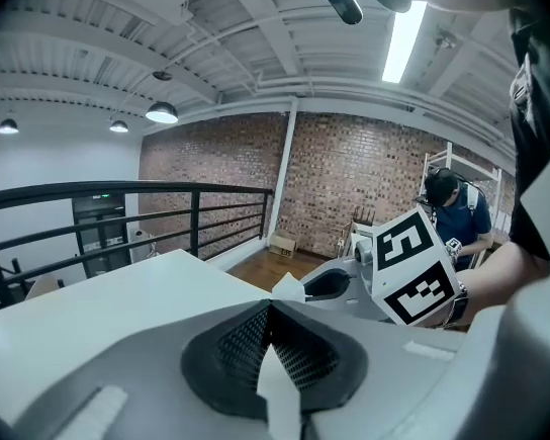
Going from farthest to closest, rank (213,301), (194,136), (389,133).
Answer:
(194,136)
(389,133)
(213,301)

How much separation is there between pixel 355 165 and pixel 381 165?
1.334 feet

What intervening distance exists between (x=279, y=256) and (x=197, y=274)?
6.774ft

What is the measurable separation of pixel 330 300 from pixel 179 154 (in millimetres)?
4756

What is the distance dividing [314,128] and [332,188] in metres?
1.03

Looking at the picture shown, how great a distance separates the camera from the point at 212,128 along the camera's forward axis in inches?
121.02

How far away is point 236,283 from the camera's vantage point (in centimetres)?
40.6

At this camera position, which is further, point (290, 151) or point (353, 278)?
point (290, 151)

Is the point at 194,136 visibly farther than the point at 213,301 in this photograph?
Yes

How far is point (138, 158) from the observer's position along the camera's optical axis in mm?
4523

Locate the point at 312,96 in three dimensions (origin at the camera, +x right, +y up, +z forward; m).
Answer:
(0.630, 2.045, 2.120)

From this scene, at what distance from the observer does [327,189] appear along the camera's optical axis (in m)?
2.37

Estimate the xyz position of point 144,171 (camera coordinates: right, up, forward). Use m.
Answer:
(-4.864, 1.866, 4.539)

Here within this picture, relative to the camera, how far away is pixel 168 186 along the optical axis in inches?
37.19

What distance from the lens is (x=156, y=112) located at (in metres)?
1.61

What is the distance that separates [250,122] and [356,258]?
3256 mm

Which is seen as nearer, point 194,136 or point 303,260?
point 303,260

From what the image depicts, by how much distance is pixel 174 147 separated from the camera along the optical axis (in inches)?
144.77

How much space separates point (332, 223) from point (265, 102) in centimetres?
244.4

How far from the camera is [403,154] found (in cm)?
183.7

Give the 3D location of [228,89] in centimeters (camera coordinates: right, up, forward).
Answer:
(-98.2, 285.9, 269.4)

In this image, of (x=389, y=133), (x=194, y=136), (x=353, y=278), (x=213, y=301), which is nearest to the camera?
(x=353, y=278)

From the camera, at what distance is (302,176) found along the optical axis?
2481 millimetres
